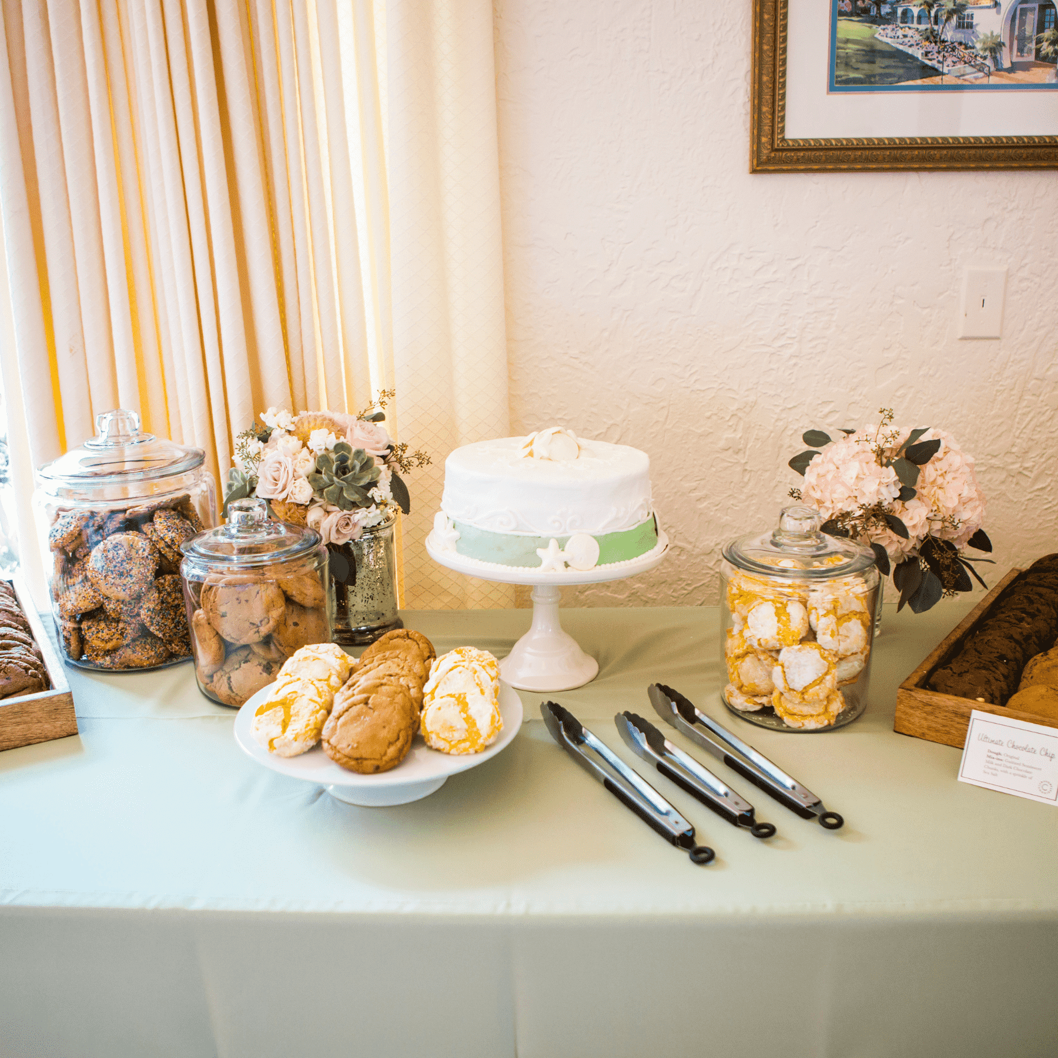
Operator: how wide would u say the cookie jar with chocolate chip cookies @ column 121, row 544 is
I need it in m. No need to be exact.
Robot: 0.20 m
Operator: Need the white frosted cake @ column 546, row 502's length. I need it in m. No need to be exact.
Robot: 0.22 m
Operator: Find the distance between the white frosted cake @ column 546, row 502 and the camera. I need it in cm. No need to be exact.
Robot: 133 cm
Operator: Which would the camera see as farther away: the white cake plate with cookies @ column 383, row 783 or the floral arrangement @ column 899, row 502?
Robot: the floral arrangement
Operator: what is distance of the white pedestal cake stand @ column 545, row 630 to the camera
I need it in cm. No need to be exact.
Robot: 145 cm
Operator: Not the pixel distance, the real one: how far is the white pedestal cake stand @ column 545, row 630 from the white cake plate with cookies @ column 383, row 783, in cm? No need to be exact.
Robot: 36 cm
